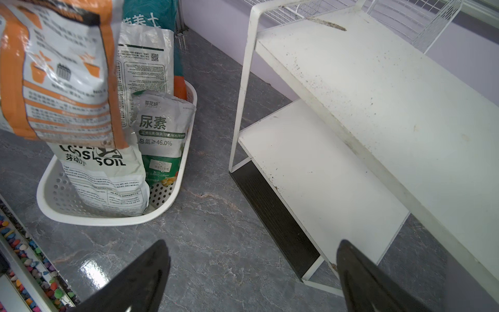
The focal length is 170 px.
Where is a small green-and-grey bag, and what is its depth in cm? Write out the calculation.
Location: (162, 129)
Edge pixels: (163, 92), (163, 185)
Apparent size = 185 - 92 = 93 px
Actual size ~ 19.3 cm
Depth = focal length * actual size / apparent size = 170 * 19.3 / 93 = 35.3 cm
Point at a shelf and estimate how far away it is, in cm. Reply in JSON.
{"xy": [378, 94], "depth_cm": 16.8}
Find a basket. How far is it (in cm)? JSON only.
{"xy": [108, 219], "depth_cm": 29.9}
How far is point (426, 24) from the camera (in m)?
0.336
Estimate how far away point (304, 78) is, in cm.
15.8
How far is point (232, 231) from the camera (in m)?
0.410
